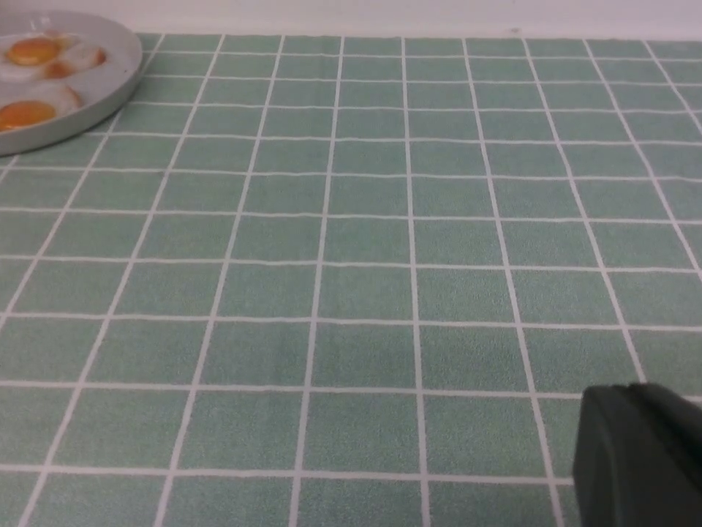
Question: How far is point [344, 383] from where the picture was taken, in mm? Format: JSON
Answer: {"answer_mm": 289}

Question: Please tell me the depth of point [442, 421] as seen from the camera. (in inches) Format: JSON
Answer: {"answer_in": 10.8}

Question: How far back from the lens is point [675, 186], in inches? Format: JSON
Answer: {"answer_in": 15.4}

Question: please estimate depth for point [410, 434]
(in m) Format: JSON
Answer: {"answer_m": 0.270}

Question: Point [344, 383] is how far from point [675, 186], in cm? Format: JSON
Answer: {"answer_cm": 24.1}

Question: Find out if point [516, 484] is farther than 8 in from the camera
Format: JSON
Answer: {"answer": true}

